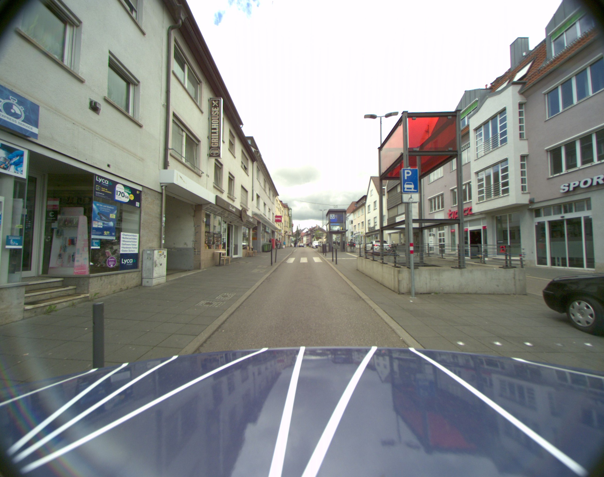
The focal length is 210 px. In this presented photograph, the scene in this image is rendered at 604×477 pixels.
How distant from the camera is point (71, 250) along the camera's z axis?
4865mm

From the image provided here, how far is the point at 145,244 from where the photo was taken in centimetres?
632

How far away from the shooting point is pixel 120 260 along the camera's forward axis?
5.47 metres

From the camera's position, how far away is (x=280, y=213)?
4107 cm

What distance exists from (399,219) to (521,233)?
15784mm

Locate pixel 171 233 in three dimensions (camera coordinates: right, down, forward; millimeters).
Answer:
(-5998, -348, 9647)

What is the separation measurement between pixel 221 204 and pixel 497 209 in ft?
52.7

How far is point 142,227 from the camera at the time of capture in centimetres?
619

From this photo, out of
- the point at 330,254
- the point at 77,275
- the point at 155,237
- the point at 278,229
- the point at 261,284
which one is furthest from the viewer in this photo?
the point at 278,229

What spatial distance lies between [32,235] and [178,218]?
5.49m

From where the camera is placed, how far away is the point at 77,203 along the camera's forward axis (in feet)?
21.2

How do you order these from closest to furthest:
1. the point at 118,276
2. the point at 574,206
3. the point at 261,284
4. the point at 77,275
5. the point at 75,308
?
the point at 75,308, the point at 77,275, the point at 118,276, the point at 261,284, the point at 574,206

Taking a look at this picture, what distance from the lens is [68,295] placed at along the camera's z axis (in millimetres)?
4504

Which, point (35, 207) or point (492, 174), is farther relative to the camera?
point (492, 174)

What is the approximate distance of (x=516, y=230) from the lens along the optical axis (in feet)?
46.1

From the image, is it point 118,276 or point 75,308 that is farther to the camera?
point 118,276

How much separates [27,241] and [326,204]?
35.4 metres

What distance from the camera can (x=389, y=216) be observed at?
32.4 m

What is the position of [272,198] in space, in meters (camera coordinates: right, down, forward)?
(-4.50, -6.33, 31.34)

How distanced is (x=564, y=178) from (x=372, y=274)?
1107 centimetres

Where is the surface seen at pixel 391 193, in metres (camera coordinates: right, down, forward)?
(13.12, -7.01, 31.48)

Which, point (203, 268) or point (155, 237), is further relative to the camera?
point (203, 268)

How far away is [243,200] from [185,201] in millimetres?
8423
